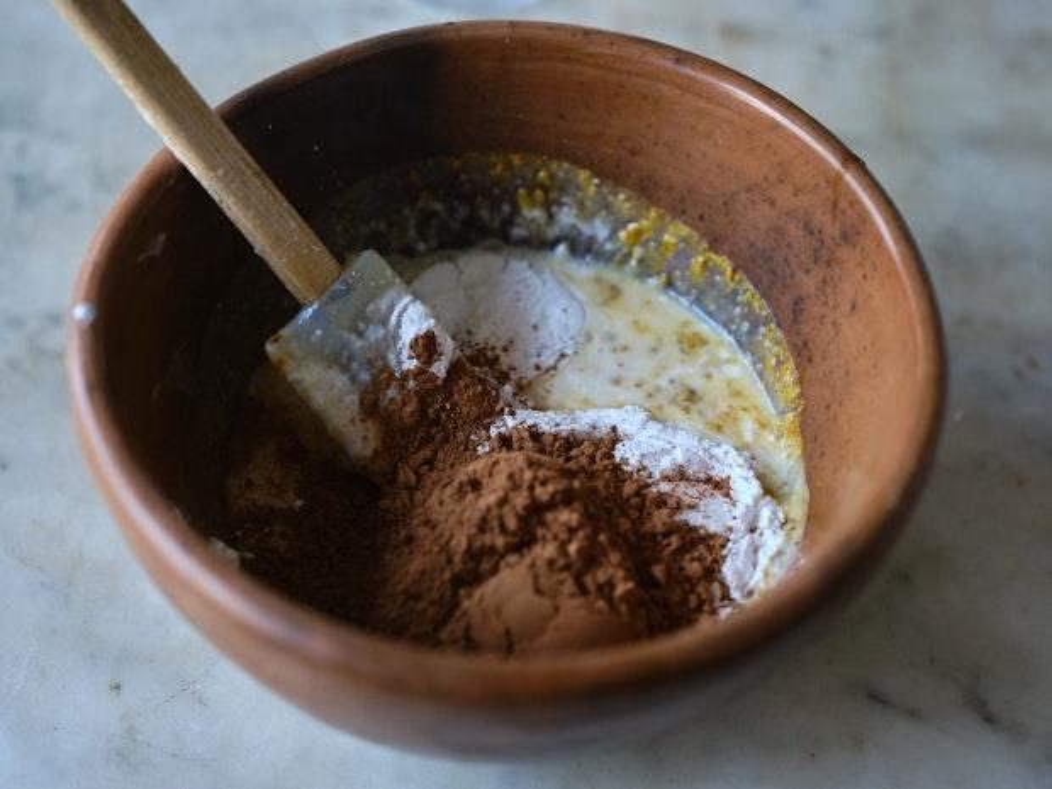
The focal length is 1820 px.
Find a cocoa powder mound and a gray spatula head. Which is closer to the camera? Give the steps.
Cocoa powder mound: pixel (482, 530), depth ≈ 47.0 cm
Gray spatula head: pixel (355, 346), depth ≈ 52.6 cm
Comparison: 47.0 < 52.6
Closer: cocoa powder mound
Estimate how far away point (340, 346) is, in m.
0.525
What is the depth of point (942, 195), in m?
0.629
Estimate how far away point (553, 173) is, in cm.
57.7
